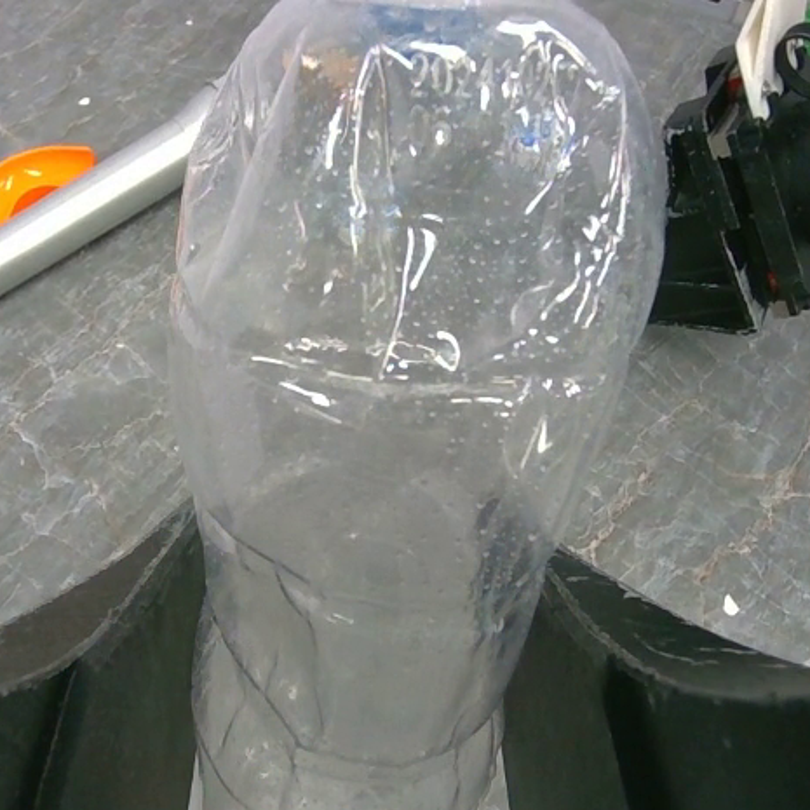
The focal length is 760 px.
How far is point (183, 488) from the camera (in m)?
0.366
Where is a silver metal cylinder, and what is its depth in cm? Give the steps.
Location: (133, 178)
Edge pixels: (62, 186), (95, 237)
Span in pixels = sqrt((95 - 62)^2 + (237 - 186)^2) = 61 px
True span ≈ 3.2 cm
Depth = focal length * true span / span in pixels = 760 * 3.2 / 61 = 39.9 cm
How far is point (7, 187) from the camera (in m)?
0.433
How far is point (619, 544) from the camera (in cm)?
34.5
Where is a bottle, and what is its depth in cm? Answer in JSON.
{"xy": [420, 236], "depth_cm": 10.1}
